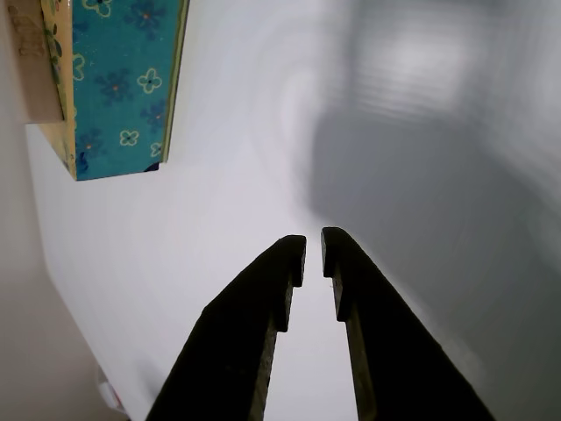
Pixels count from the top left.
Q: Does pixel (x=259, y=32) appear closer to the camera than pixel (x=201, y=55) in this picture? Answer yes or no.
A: Yes.
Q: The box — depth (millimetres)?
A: 187 millimeters.
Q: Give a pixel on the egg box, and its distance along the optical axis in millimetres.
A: I can't see the egg box here.
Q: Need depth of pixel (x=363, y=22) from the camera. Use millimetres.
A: 141 millimeters.
